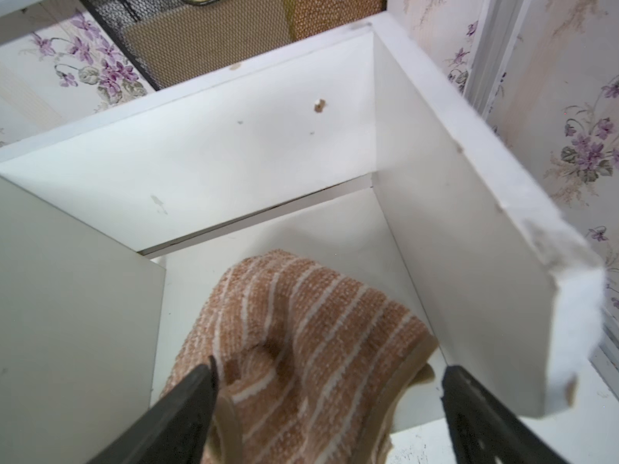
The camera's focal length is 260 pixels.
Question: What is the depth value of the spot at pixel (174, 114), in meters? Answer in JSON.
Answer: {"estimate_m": 0.13}

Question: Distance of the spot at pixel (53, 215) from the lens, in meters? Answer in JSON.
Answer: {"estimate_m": 0.15}

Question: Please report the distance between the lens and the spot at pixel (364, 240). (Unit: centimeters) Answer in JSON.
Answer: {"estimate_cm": 19}

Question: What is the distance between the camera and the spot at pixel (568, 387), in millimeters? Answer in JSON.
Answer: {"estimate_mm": 66}

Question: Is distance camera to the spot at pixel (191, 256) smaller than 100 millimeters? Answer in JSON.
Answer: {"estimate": false}

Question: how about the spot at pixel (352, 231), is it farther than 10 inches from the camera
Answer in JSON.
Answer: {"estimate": false}

